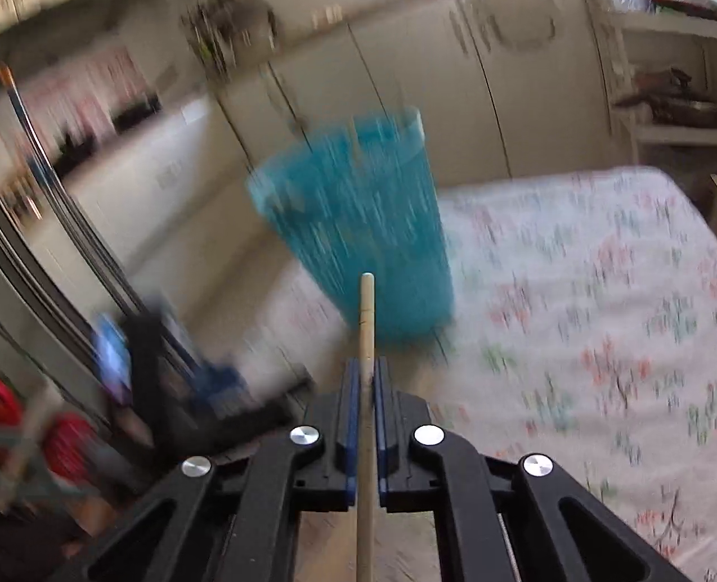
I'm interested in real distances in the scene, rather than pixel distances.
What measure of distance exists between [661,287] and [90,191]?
134.6 centimetres

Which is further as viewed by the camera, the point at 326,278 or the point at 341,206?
the point at 326,278

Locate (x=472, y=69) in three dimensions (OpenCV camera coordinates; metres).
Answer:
(0.334, -0.655, 0.832)

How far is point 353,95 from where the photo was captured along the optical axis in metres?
1.052

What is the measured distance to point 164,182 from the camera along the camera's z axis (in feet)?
3.628

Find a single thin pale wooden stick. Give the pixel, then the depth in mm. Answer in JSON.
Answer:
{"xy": [367, 312], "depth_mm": 146}

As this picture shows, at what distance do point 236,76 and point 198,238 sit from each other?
68.5 cm

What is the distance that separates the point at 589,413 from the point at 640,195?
0.265 metres

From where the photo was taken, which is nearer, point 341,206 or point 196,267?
point 341,206

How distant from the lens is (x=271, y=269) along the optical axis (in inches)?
55.51

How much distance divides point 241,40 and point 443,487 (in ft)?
6.475

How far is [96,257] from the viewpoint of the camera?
553 millimetres

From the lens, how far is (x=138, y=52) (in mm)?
1301

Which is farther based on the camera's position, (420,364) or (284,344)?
(284,344)

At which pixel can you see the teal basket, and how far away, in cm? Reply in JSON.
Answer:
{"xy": [361, 221], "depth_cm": 20.1}

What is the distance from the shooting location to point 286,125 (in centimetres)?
124.6

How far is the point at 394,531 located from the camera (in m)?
0.167

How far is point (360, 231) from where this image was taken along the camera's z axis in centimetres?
20.5

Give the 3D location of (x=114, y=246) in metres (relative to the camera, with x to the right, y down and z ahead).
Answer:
(-0.831, -0.146, 0.959)
